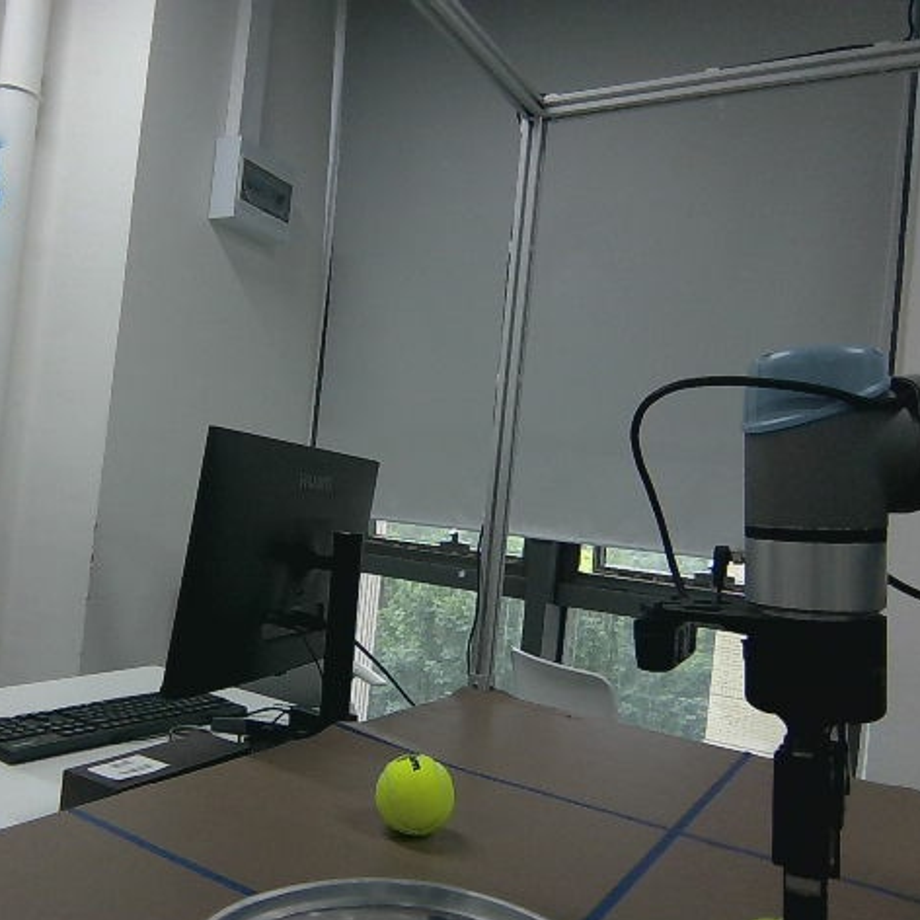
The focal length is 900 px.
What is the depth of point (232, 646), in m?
1.114
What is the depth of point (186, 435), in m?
2.591
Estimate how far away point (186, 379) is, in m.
2.571
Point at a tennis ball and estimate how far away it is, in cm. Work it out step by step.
Pixel: (412, 788)
Endpoints: (414, 755), (414, 835)
Size in the image = 835 - 755 = 80 px
Actual size ≈ 6.4 cm
Depth = focal length × actual size / size in the image = 900 × 6.4 / 80 = 72.0 cm
